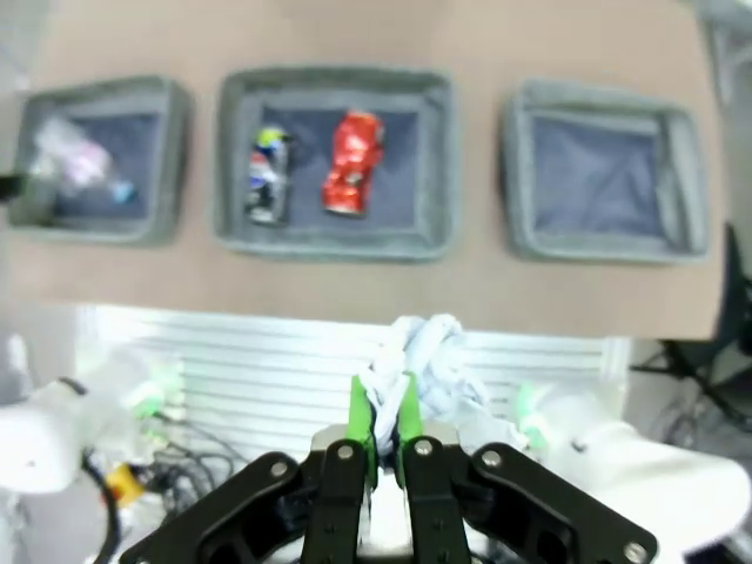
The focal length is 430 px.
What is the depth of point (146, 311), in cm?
70.5
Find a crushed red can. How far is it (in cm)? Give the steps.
Position in the image: (358, 135)
Edge pixels: (333, 158), (374, 167)
Size in pixels = √((374 − 333)² + (167 − 158)²) = 42 px
Real size ≈ 5.2 cm
Distance from the camera = focal length × real size / size in pixels = 430 × 5.2 / 42 = 53.2 cm
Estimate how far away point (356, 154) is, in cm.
49.8
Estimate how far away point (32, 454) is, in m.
0.34
